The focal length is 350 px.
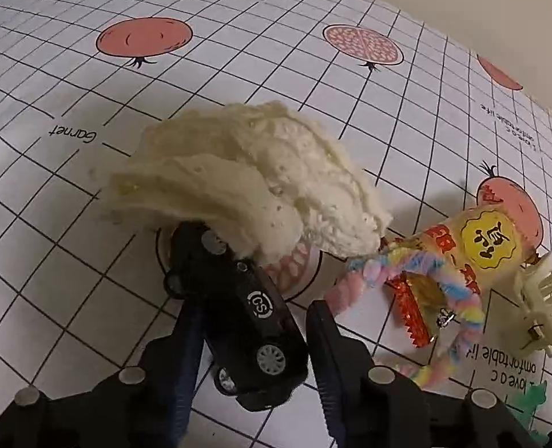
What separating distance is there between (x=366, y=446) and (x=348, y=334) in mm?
77

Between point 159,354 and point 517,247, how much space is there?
177 millimetres

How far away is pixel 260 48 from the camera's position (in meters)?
0.232

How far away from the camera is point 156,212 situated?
0.113 m

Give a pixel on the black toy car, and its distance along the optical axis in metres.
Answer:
[239, 314], 0.107 metres

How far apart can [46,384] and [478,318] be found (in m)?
0.178

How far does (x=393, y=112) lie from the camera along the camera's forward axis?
223 millimetres

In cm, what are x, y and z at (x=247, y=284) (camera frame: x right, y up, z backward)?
(-0.9, -1.9, -11.2)

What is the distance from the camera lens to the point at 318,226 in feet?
0.385

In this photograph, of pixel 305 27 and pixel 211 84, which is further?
pixel 305 27

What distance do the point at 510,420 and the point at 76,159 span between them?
0.203 meters

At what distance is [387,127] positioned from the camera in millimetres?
213

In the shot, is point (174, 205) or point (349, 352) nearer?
point (349, 352)

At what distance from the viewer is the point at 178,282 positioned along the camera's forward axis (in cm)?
12.8

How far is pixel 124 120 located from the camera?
0.581ft

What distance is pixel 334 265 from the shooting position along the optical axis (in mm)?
158

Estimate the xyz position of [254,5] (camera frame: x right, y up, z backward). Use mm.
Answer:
(-16, 192, -266)

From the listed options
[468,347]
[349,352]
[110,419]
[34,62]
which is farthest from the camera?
[34,62]
